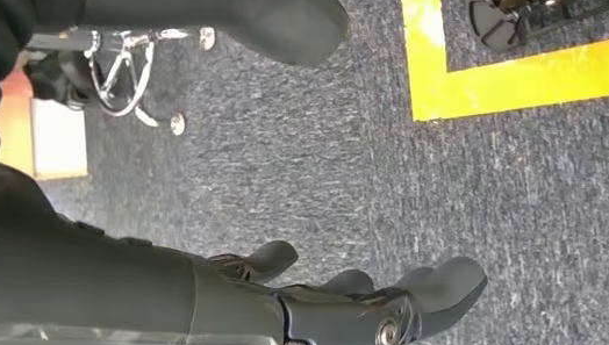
Relative to the camera, the surface at (258, 163) sits at a depth of 0.98m.
Of the surface at (363, 224) and the surface at (442, 115), the one in front from the camera's view is the surface at (442, 115).
Between the surface at (338, 235) and the surface at (498, 153), the object deeper in the scene is the surface at (338, 235).
As far as I can tell, the surface at (504, 293) is 0.63m from the camera.
Measured from the camera, the surface at (216, 119) is 1.07m away.
The 3D distance between the surface at (258, 163) and the surface at (363, 224) comes to 0.27m.
